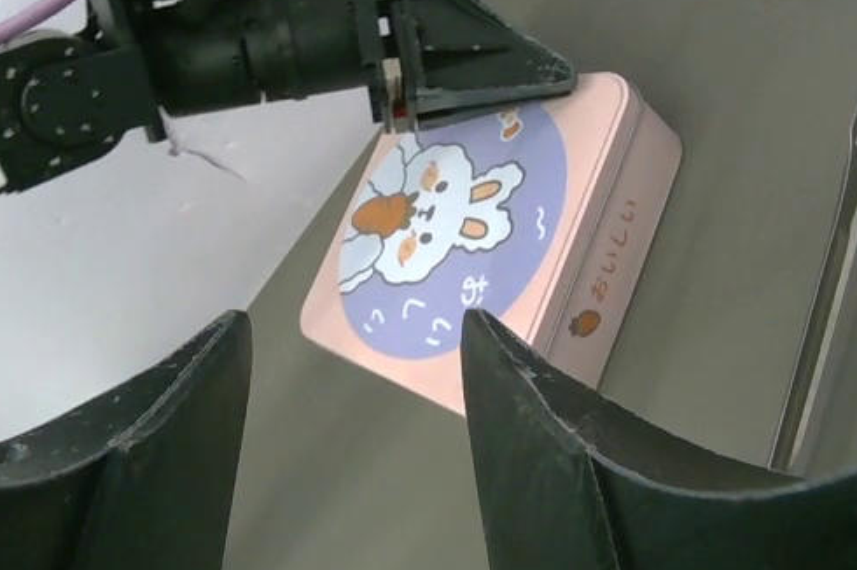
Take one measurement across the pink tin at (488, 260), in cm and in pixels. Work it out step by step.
Physical size ~ 16.4 cm
Edge pixels: (426, 396), (564, 98)
Size in pixels = sqrt((564 - 426)**2 + (396 - 98)**2) = 328 px
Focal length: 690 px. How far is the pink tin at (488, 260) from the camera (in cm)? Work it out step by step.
Depth = focal length * physical size / size in pixels = 690 * 16.4 / 328 = 34.5 cm
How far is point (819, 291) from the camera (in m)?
0.264
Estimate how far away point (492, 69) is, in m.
0.335
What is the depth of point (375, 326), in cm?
38.3
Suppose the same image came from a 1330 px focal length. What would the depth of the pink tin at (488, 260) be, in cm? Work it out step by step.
Depth = focal length * physical size / size in pixels = 1330 * 16.4 / 328 = 66.5 cm
